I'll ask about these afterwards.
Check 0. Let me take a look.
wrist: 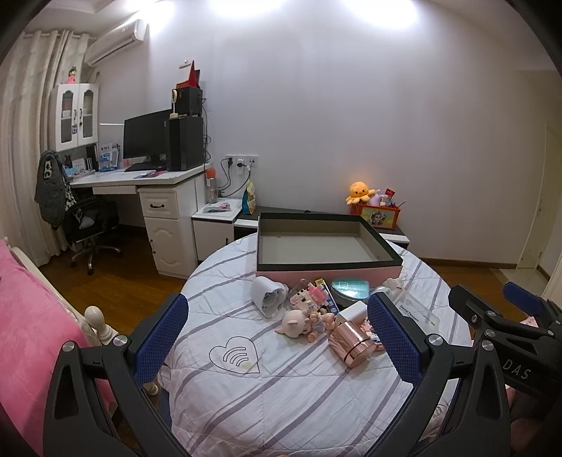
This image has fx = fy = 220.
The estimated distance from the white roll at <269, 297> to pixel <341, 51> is 1.67 meters.
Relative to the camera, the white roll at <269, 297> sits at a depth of 0.33 meters.
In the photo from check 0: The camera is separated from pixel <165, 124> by 1.17 meters.
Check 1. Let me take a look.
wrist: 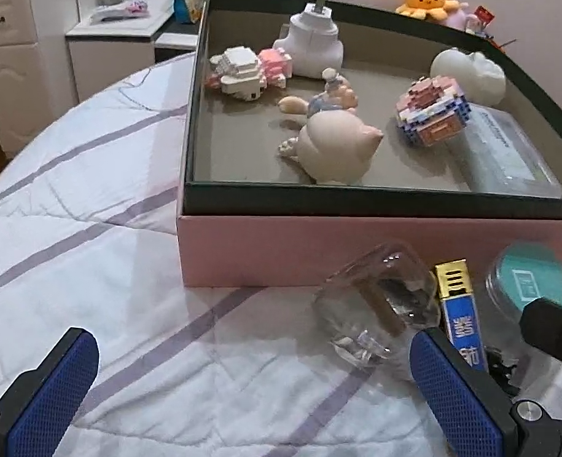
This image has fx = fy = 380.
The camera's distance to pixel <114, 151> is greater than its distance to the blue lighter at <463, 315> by 0.06 meters.
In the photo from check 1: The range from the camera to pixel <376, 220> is 0.14 meters.
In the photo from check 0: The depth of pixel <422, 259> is 1.68 meters.
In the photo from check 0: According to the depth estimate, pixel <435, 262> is 1.66 meters from the camera.
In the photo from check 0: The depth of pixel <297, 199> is 1.63 meters.
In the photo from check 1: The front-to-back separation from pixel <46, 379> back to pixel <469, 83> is 0.20 meters.
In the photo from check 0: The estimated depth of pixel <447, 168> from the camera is 1.32 meters.
